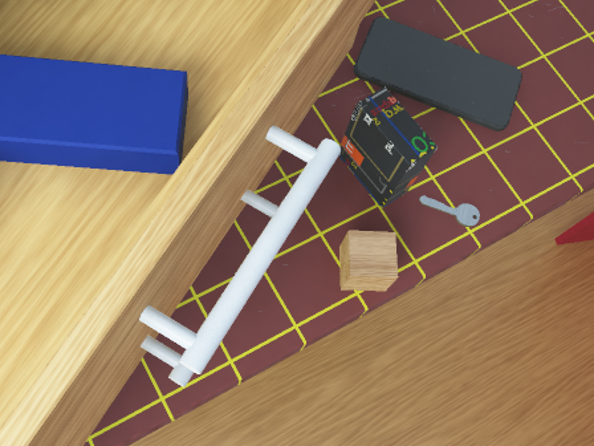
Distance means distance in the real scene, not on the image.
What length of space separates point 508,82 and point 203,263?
37.0 centimetres

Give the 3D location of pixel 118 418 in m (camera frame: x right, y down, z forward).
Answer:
(-0.133, 0.146, 0.449)

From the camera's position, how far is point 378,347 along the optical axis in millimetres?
1158

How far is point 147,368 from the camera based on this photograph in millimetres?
466

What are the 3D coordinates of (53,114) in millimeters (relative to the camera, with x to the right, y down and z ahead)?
(-122, -54, 309)

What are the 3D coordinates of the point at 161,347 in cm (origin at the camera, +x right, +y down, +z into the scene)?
(-7.6, 7.0, 34.2)

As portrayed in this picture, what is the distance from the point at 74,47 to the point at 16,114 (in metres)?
0.069

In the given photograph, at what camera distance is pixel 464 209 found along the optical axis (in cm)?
55.3

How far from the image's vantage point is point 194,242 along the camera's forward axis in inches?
11.26

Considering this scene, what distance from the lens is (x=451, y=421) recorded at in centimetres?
112.2

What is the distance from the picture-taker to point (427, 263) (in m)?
0.531

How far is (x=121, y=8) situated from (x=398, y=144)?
8.69 inches

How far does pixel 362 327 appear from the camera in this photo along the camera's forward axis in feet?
3.834

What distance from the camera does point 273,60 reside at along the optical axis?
0.288 metres

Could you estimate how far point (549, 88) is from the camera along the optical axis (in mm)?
620
